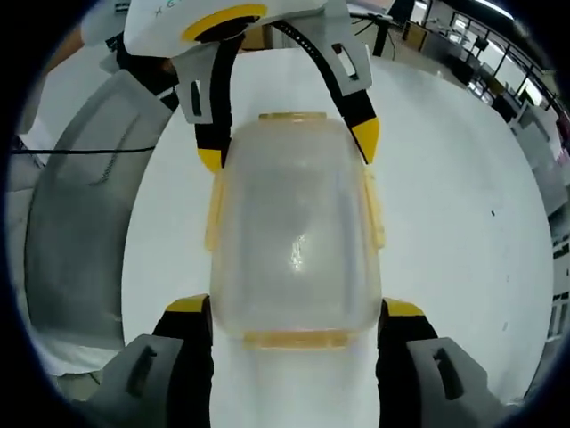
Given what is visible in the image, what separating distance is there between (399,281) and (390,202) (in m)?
0.090

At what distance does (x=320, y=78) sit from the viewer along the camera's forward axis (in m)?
0.296

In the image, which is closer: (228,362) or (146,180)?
(228,362)

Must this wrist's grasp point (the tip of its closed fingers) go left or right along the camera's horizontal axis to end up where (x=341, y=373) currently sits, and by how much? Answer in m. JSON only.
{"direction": "right", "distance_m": 0.039}

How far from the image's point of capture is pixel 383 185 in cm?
20.7

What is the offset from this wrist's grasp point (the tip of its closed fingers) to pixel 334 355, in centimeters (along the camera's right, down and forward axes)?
(3.1, 8.0, 1.7)

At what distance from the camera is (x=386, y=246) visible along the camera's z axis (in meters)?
0.181

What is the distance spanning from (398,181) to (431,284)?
13.4 centimetres

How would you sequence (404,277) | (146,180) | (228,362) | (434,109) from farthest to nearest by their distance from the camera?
(434,109) > (146,180) > (404,277) > (228,362)

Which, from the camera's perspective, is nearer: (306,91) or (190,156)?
(190,156)

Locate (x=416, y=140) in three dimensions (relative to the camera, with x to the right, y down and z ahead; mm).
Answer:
(200, -123, 236)

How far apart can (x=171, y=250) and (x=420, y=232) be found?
293mm

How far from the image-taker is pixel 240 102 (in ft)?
0.887

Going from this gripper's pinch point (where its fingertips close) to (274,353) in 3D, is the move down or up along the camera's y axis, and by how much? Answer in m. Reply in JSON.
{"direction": "down", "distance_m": 0.077}

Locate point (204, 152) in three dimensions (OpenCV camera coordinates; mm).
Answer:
(-67, -50, 128)

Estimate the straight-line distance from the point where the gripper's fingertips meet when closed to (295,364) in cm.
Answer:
9.0

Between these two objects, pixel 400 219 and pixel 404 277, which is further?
pixel 400 219

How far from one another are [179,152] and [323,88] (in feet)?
0.876

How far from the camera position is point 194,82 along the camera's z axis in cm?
8.8

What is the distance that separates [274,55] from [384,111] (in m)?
0.322

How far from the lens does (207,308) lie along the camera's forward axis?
0.285 ft

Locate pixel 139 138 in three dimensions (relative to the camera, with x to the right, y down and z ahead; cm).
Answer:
(-27.7, -14.3, 23.8)

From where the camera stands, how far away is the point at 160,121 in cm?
26.9

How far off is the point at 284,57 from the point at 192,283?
0.502m

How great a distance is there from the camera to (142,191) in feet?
0.712

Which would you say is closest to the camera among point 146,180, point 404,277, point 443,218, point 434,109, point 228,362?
point 228,362

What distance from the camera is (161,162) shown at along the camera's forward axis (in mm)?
233
